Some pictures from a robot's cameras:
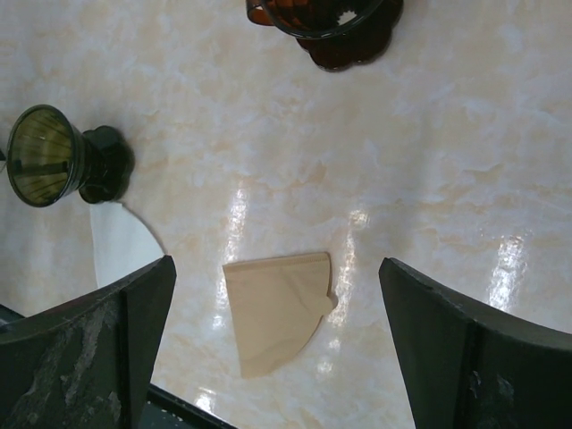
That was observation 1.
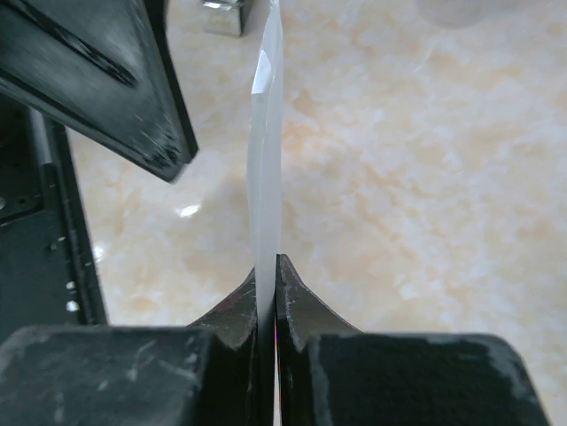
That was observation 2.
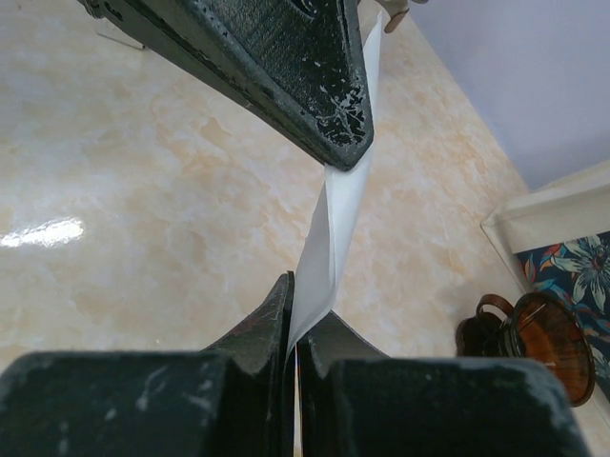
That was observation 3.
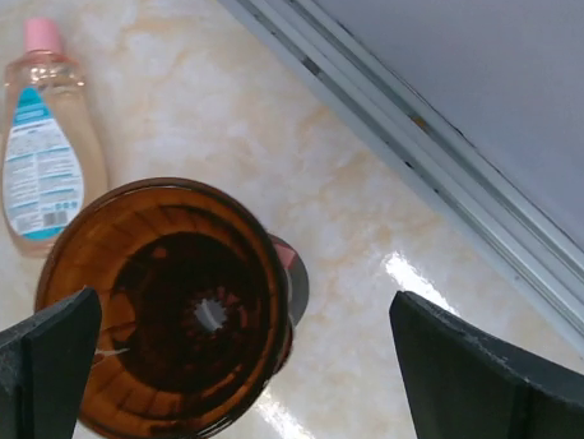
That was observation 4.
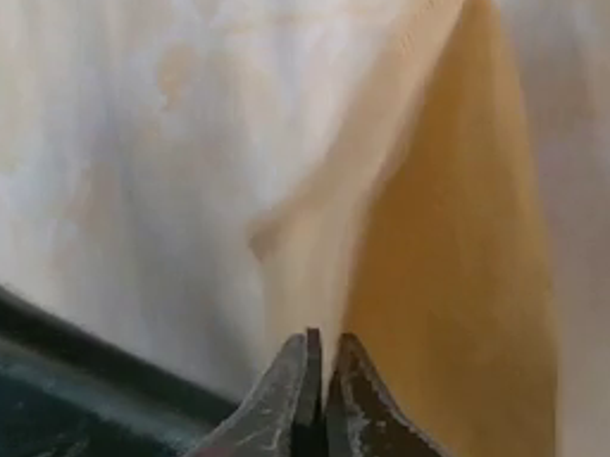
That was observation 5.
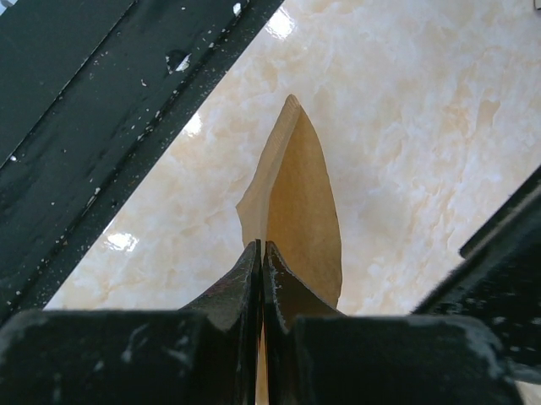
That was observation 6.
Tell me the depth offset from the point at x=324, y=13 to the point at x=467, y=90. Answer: It's 6.3 centimeters deeper.
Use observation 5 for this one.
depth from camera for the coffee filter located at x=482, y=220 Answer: Estimated at 16.2 centimeters.
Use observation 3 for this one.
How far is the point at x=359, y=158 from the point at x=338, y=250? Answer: My estimate is 2.3 centimeters.
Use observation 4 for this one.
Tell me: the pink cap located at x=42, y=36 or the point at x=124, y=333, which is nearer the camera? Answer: The nearer one is the point at x=124, y=333.
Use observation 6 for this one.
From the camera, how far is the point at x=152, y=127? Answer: I'd say 26.6 centimeters.
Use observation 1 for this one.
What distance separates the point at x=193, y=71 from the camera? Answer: Close to 38.3 centimeters.
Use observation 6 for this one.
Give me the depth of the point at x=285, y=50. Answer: That's 28.6 centimeters.
